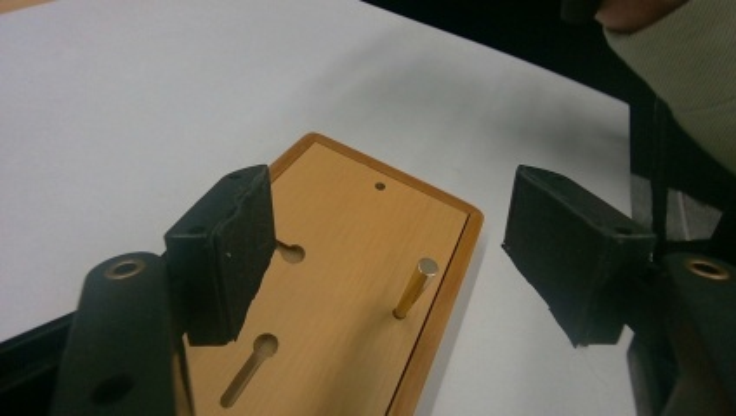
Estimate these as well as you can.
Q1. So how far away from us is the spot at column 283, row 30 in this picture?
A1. It's about 0.372 m away.

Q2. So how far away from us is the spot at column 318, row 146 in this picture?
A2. I'd say 0.235 m.

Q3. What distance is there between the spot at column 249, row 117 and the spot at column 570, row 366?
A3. Around 0.255 m, point to point.

